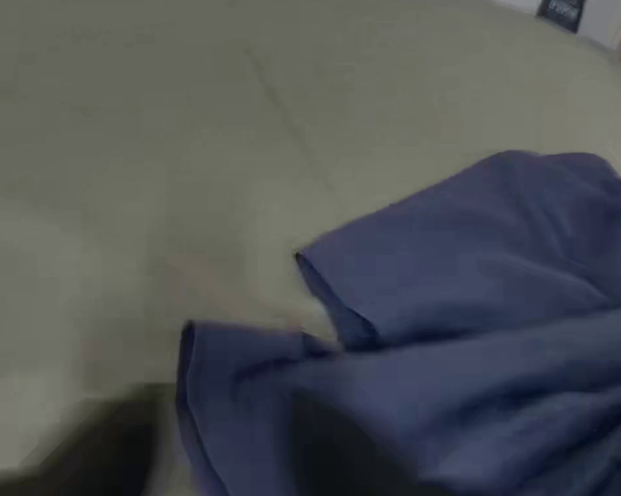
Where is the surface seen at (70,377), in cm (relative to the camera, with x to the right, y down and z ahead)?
(-10.2, 5.9, 13.3)

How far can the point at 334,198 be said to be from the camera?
0.721ft

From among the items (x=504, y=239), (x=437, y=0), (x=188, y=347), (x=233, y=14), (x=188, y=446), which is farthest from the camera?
(x=437, y=0)

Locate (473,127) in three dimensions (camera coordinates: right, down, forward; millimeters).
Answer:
(147, -103, 303)

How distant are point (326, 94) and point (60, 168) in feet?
0.670

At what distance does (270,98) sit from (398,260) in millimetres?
155

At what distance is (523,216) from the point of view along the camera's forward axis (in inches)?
9.46

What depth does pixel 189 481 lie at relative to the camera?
0.420ft

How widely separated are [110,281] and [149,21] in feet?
1.029

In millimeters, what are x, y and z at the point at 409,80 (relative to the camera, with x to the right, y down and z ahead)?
(99, -155, 326)

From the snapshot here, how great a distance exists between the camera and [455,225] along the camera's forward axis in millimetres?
224

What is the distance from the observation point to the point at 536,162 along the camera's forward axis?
28.2cm

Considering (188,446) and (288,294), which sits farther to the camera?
(288,294)

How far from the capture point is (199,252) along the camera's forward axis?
18.2cm

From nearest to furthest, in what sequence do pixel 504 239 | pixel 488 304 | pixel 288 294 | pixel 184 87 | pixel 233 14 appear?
pixel 288 294 → pixel 488 304 → pixel 504 239 → pixel 184 87 → pixel 233 14

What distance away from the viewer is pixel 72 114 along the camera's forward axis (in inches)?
8.70

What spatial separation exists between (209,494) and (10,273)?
5.78 inches

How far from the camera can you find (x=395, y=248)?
0.205 meters

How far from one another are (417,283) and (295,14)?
34.9 cm

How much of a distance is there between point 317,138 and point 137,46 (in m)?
0.201

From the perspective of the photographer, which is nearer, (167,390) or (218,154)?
(167,390)

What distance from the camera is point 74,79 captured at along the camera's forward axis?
24.6 cm

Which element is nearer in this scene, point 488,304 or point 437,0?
point 488,304
